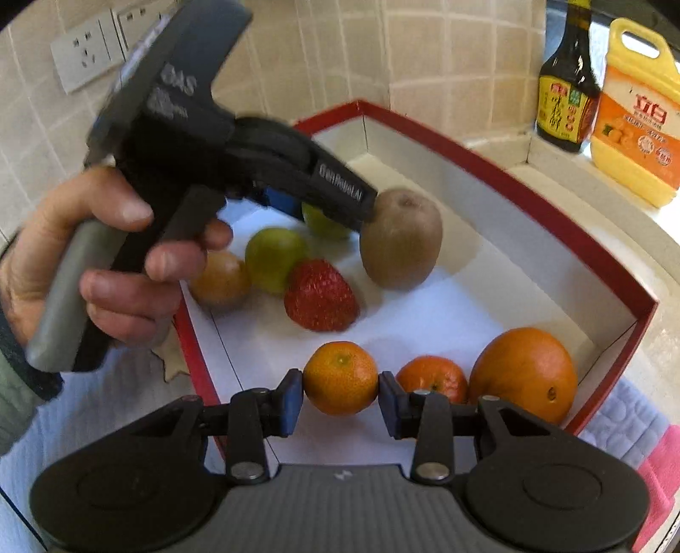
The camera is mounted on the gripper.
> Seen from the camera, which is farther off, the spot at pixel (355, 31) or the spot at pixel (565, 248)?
The spot at pixel (355, 31)
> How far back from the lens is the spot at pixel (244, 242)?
Approximately 0.266 m
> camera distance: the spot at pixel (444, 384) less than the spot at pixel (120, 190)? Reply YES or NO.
NO
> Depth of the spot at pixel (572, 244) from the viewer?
Approximately 0.154 m
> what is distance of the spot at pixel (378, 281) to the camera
Approximately 0.193 m
